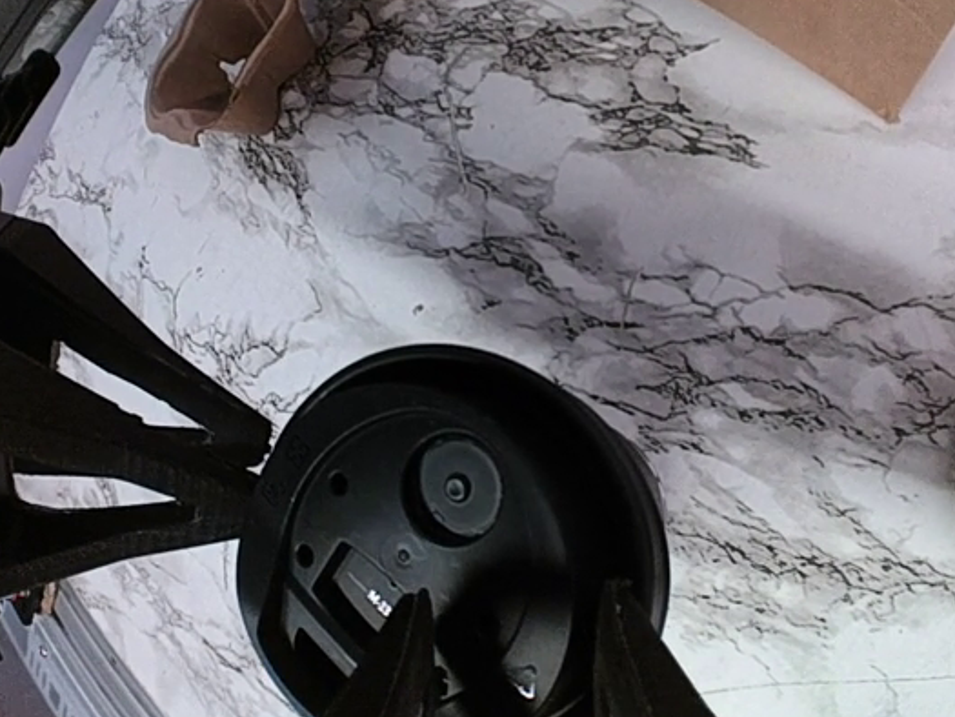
1. Towing the black lid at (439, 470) and the marble away from the lens together, is the marble the trailing one?
no
2. Moving the marble and the black lid only sideways so that one eclipses the other as seen from the camera, which gets eclipsed, the marble or the black lid?
the marble
